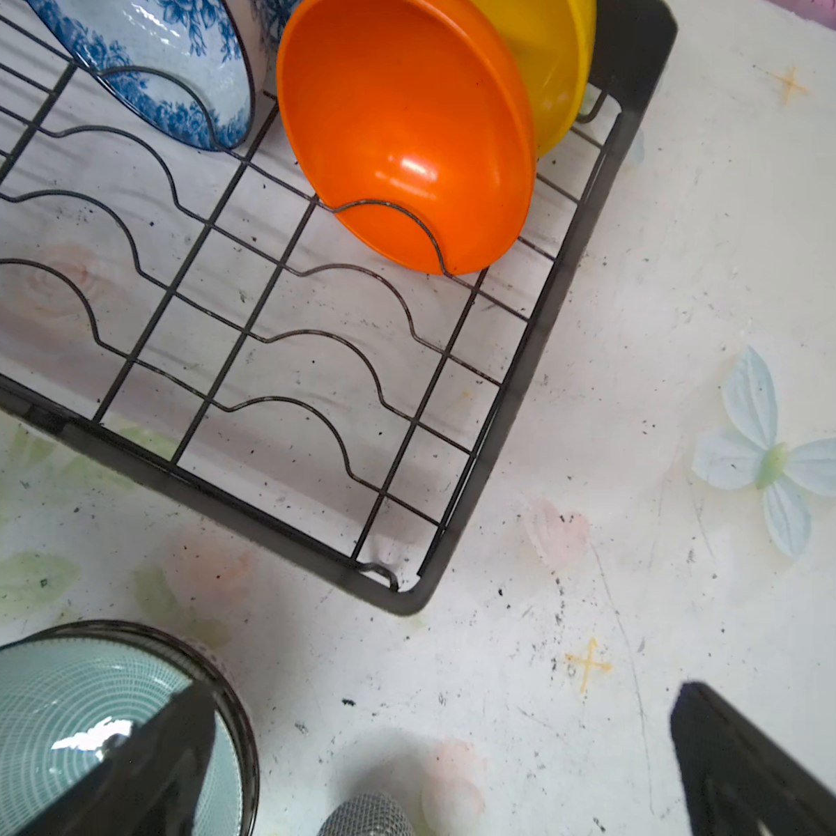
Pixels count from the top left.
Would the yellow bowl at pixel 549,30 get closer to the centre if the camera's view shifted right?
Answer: yes
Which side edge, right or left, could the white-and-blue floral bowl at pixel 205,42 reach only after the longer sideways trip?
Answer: right
